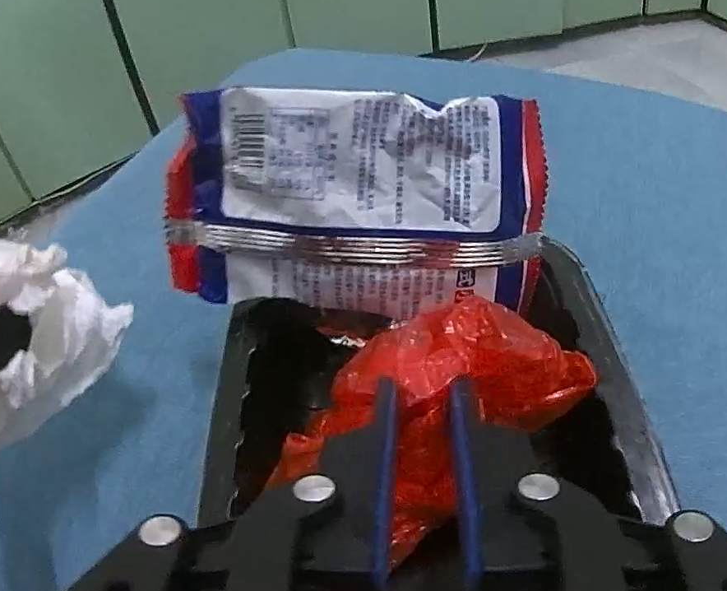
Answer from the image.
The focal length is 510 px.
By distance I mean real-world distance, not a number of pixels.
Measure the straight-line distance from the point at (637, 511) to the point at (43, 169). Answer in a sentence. The vector from the point at (637, 511) to the point at (43, 169) has a length of 1579 millimeters.
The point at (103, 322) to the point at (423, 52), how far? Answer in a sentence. The distance of the point at (103, 322) from the point at (423, 52) is about 1506 millimeters.
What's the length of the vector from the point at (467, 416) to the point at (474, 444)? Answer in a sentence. The distance separating the point at (467, 416) and the point at (474, 444) is roughly 10 millimeters.
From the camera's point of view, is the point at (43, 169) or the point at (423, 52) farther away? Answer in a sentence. Between the point at (423, 52) and the point at (43, 169), the greater distance from the camera belongs to the point at (423, 52).
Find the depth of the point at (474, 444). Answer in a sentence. Looking through the camera, the point at (474, 444) is about 93 millimeters away.
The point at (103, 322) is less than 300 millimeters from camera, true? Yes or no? yes
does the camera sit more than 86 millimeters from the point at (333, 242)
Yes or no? yes
